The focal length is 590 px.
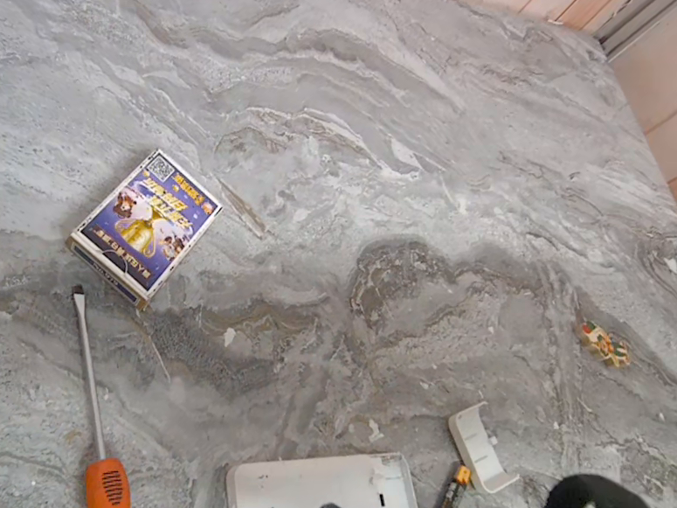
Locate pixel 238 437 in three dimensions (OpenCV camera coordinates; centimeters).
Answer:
(-6.3, 10.6, 35.4)

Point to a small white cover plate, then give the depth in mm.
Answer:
[483,449], 455 mm

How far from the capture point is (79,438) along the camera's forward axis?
0.30 metres

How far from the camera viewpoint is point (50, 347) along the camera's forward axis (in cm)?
31.2

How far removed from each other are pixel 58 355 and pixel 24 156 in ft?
0.41

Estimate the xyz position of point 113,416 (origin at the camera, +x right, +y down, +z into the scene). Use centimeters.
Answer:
(-12.9, 8.7, 31.6)

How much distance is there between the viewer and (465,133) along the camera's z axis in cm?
61.5

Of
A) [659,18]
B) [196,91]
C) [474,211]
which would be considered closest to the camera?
[196,91]

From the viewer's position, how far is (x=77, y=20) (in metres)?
0.41

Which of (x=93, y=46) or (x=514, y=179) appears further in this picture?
(x=514, y=179)

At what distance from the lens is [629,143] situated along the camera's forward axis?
2.591 feet

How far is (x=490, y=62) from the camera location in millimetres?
697

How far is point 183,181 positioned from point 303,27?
0.23 metres

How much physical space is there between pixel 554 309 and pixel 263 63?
0.33 metres

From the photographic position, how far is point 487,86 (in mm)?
676

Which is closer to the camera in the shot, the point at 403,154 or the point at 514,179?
the point at 403,154

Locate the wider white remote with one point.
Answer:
(313, 499)

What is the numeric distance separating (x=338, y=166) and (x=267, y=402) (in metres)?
0.20

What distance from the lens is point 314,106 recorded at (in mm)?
513
